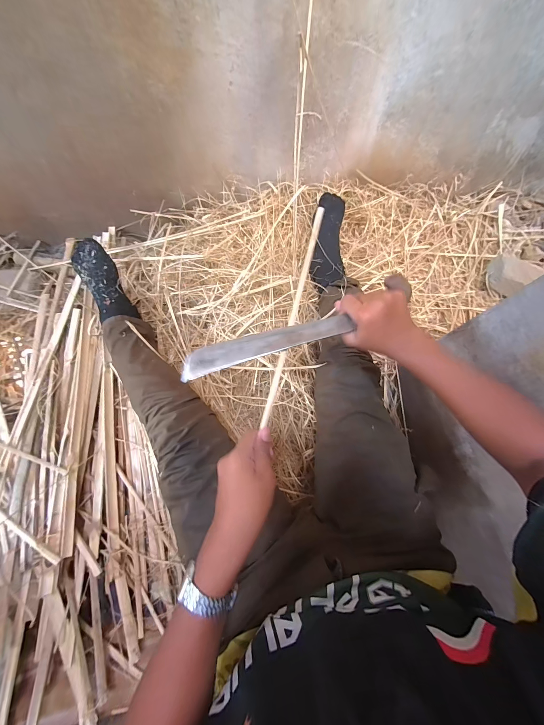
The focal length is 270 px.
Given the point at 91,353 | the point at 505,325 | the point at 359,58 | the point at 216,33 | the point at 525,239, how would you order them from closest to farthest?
the point at 505,325 < the point at 216,33 < the point at 359,58 < the point at 91,353 < the point at 525,239

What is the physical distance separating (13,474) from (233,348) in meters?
0.629

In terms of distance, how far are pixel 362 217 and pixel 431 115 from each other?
0.258 m

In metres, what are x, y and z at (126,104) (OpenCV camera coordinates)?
(-0.309, -0.548, 0.563)

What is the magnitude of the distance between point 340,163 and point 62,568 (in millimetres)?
1200

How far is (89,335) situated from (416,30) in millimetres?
979

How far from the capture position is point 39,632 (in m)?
0.545

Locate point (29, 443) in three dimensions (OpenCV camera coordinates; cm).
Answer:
(-56.4, 18.9, 61.8)

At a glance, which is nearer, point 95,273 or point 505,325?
point 505,325

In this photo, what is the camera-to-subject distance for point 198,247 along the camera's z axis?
730 millimetres

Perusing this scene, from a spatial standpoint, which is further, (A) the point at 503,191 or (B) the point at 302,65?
(A) the point at 503,191

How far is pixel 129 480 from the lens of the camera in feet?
2.201

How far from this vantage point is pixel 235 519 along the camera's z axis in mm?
292

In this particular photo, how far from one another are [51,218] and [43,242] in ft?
0.341

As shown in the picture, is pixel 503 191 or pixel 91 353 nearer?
pixel 91 353

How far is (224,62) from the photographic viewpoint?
0.523 m

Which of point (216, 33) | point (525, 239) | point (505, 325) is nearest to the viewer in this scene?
point (505, 325)

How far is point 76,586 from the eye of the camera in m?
0.571

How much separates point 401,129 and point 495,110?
0.223 m

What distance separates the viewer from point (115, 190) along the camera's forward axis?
2.448 feet

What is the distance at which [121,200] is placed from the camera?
0.775 metres

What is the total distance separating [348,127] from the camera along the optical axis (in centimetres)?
66.4

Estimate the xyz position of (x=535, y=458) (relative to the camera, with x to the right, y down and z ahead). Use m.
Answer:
(0.291, 0.106, 0.293)
